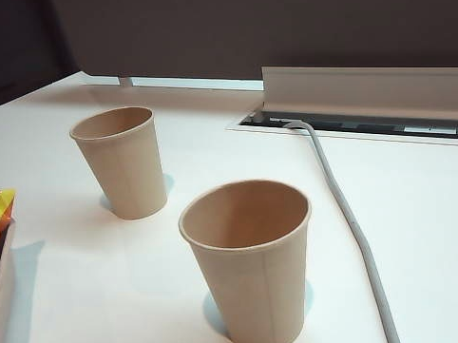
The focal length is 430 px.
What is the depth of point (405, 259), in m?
0.34
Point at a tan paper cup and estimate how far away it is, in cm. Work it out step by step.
Pixel: (244, 228)
Endpoints: (229, 184), (299, 331)
Apparent size = √((299 − 229)² + (331 − 184)²) = 163 px
True size ≈ 10.6 cm
Distance from the camera = focal length × true size / apparent size = 430 × 10.6 / 163 = 28.0 cm
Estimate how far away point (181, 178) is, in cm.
49.4
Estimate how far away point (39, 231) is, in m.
0.43
